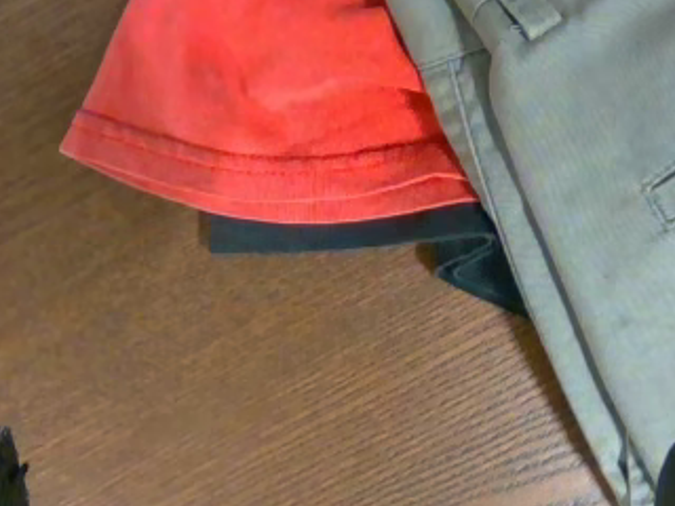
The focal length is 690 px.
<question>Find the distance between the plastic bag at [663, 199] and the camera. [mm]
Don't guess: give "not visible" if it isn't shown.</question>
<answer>not visible</answer>
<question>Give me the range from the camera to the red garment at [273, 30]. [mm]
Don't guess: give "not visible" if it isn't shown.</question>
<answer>Approx. 212 mm.</answer>
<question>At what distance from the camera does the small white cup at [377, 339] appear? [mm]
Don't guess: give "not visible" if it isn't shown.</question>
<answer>not visible</answer>
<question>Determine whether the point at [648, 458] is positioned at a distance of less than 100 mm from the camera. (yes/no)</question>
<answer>No.</answer>
